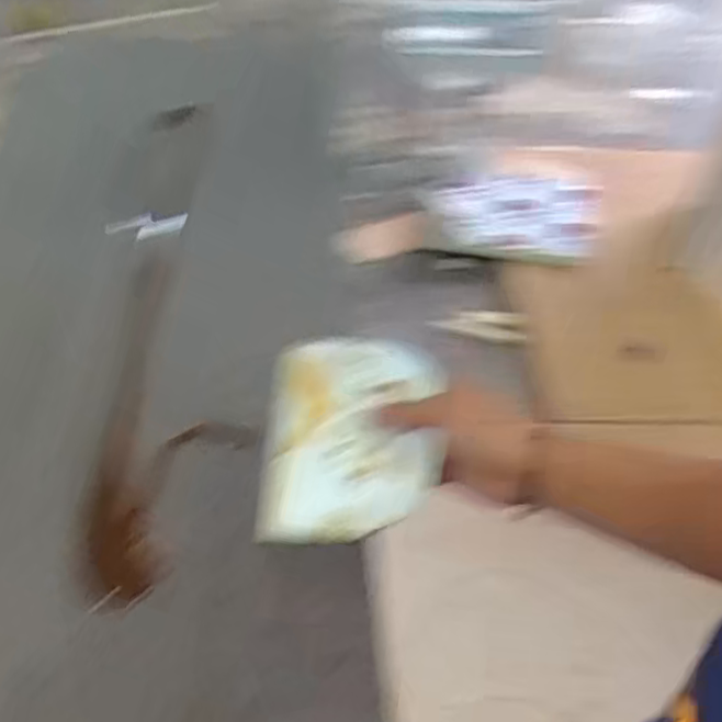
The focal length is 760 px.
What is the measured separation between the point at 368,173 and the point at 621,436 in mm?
1229

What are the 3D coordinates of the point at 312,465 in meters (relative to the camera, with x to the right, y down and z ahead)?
(-0.036, 0.076, 0.552)

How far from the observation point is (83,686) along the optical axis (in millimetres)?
506

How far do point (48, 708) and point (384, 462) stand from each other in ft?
0.90

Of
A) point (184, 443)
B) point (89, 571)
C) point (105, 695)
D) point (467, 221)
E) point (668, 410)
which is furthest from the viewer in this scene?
point (467, 221)

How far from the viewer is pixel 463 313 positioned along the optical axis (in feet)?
7.68

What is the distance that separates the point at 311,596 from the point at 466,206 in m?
2.27

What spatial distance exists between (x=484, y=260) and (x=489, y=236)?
151 millimetres

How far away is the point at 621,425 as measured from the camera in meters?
2.03

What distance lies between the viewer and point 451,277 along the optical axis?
94.30 inches

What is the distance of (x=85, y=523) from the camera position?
600 mm

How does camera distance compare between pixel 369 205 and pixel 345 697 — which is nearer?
pixel 345 697

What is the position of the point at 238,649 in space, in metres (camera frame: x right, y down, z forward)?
(-0.084, 0.198, 0.522)

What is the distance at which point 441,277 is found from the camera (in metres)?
2.40

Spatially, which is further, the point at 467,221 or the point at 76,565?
the point at 467,221

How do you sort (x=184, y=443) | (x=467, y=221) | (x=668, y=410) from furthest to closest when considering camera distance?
(x=467, y=221) > (x=668, y=410) > (x=184, y=443)

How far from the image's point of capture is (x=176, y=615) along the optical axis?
21.76 inches

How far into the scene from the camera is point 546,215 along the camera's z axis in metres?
2.75

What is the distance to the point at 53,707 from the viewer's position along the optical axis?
0.50 meters

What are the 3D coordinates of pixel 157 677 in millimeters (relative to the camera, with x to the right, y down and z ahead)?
(-138, 214, 513)

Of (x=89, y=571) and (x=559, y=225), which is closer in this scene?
(x=89, y=571)

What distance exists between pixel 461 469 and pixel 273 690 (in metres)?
0.20

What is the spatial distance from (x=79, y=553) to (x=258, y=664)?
179 mm
